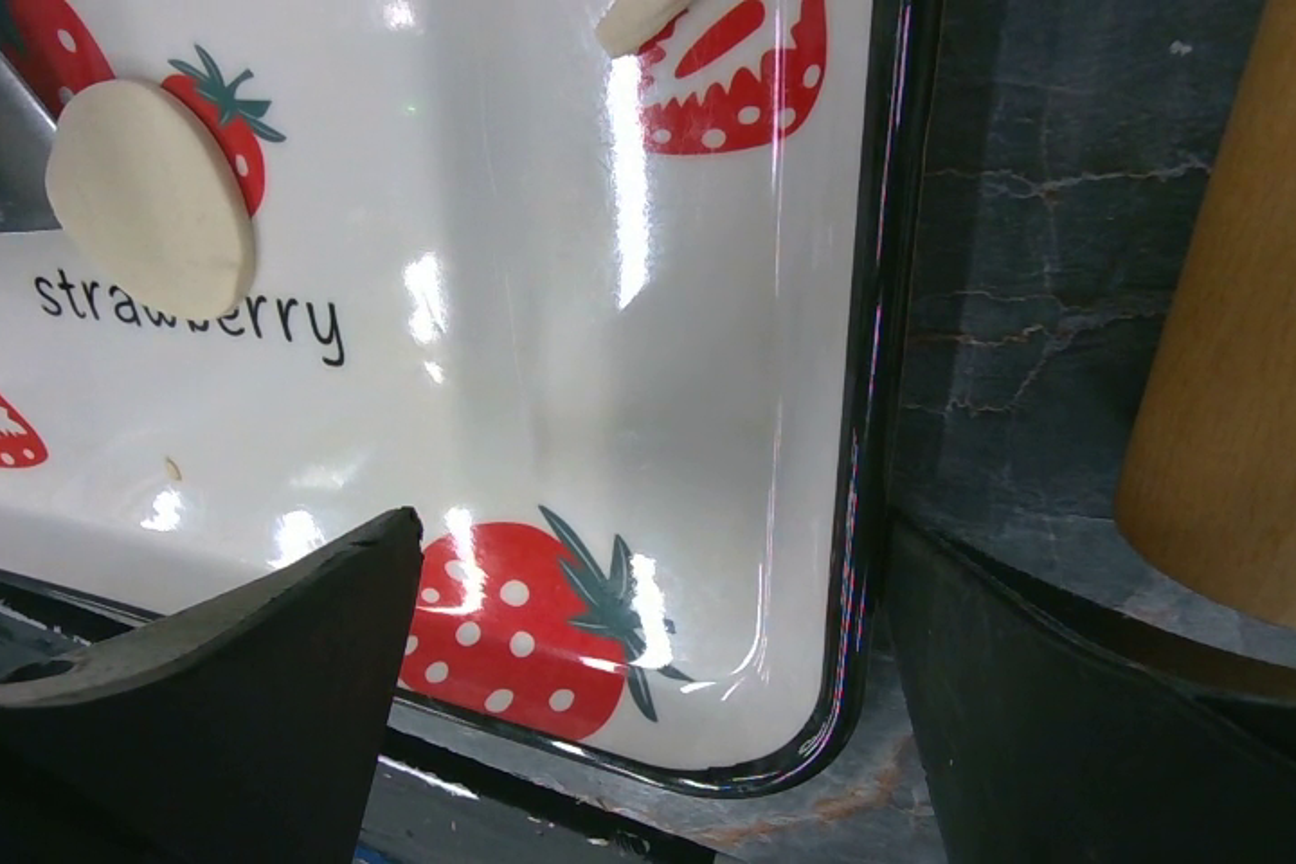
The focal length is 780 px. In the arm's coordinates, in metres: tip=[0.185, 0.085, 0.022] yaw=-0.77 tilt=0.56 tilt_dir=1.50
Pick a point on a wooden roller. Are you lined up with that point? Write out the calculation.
Wooden roller: at (1269, 490)
Where the gripper would land: (676, 485)
Error right in the image ≈ 0.086 m
Error up in the image ≈ 0.036 m
Image right, in the arm's axes = (cos(yaw), sin(yaw)) = (cos(-0.77), sin(-0.77)) = (0.718, -0.696)
Image up, in the arm's axes = (-sin(yaw), cos(yaw)) = (0.696, 0.718)
Move = error right × image right + error up × image up = 0.086 × (0.718, -0.696) + 0.036 × (0.696, 0.718) = (0.087, -0.034) m
Target = tip + move = (0.185, 0.085) + (0.087, -0.034) = (0.272, 0.051) m
Length of the move = √(0.087² + (-0.034)²) = 0.093 m
Lined up (within 0.02 m)? 0.093 ≥ 0.02, so no
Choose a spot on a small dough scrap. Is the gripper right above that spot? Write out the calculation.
Small dough scrap: at (144, 198)
Where the gripper would land: (676, 485)
Error right in the image ≈ -0.131 m
Error up in the image ≈ 0.051 m
Image right, in the arm's axes = (cos(yaw), sin(yaw)) = (cos(-0.77), sin(-0.77)) = (0.718, -0.696)
Image up, in the arm's axes = (-sin(yaw), cos(yaw)) = (0.696, 0.718)
Move = error right × image right + error up × image up = -0.131 × (0.718, -0.696) + 0.051 × (0.696, 0.718) = (-0.059, 0.128) m
Target = tip + move = (0.185, 0.085) + (-0.059, 0.128) = (0.126, 0.213) m
Length of the move = √((-0.059)² + 0.128²) = 0.141 m
Lined up (within 0.02 m)? 0.141 ≥ 0.02, so no
